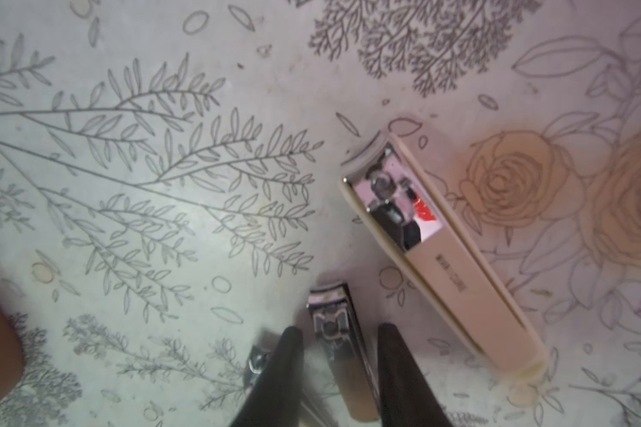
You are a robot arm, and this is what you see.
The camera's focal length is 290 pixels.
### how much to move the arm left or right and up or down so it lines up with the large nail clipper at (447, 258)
Right 1.1 in and up 1.5 in

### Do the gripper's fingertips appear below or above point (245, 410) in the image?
Above

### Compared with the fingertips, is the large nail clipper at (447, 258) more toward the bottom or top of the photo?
Top

